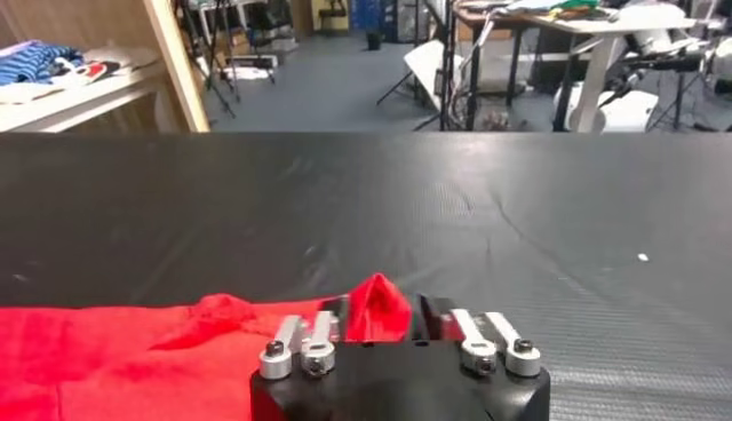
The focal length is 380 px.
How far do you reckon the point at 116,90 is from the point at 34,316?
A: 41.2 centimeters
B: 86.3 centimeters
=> B
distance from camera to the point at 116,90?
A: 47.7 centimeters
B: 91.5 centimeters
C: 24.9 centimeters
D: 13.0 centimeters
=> B
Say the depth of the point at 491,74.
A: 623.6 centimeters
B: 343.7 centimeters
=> B
